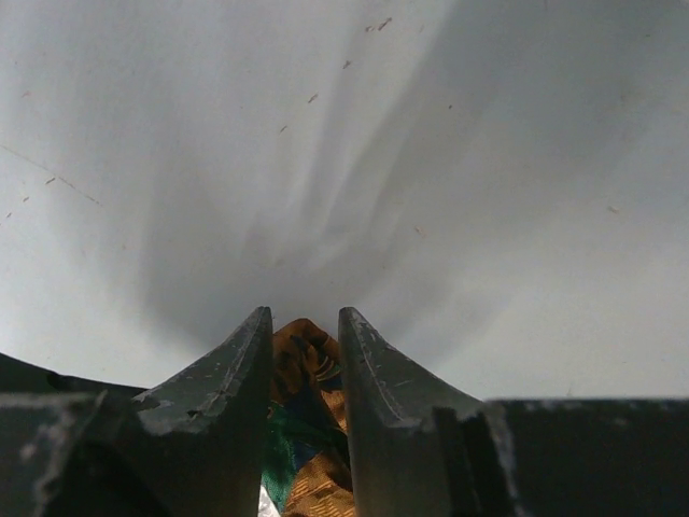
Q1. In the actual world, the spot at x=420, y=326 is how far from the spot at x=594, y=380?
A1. about 2.2 inches

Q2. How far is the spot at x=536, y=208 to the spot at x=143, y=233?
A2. about 5.9 inches

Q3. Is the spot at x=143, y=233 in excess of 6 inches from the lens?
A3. yes

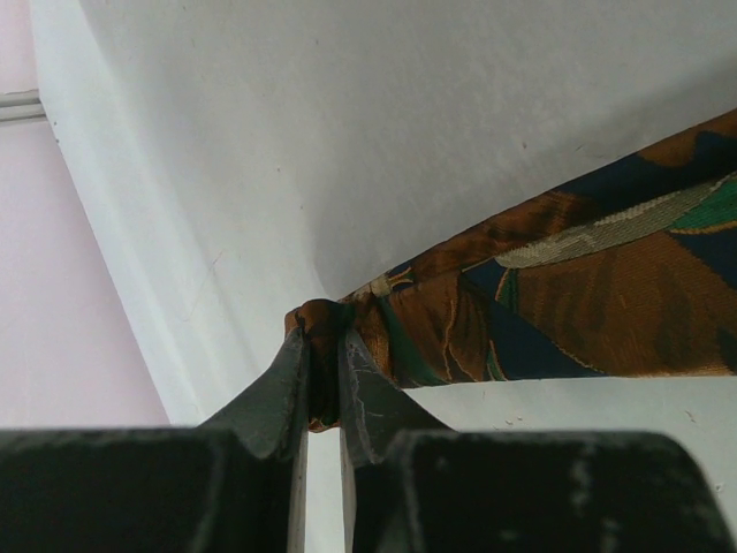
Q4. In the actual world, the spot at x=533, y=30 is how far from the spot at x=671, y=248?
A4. about 2.1 inches

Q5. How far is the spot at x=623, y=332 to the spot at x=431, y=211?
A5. about 2.5 inches

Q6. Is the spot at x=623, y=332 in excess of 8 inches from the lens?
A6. no

